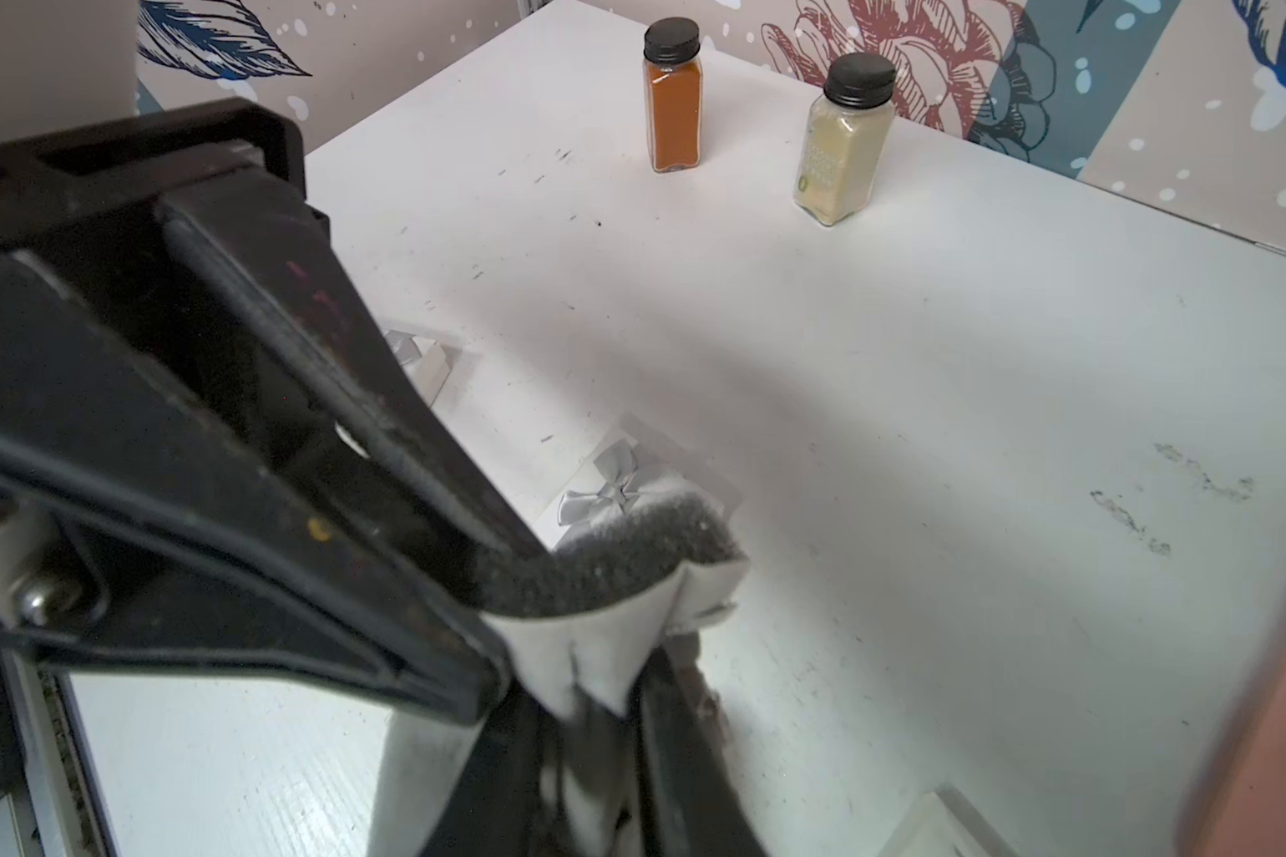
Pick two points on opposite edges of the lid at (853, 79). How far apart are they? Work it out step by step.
Real size ≈ 4.0 cm
Opposite edges: (828, 75), (893, 86)
Apparent size = √((893 − 828)² + (86 − 75)²) = 66 px
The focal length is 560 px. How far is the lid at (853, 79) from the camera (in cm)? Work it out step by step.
Distance = focal length × real size ÷ apparent size = 560 × 4.0 ÷ 66 = 33.9 cm
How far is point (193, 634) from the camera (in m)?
0.088
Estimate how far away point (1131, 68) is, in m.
0.405
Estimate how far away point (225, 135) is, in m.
0.111
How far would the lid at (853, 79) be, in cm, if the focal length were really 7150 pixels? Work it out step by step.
Distance = focal length × real size ÷ apparent size = 7150 × 4.0 ÷ 66 = 433.3 cm
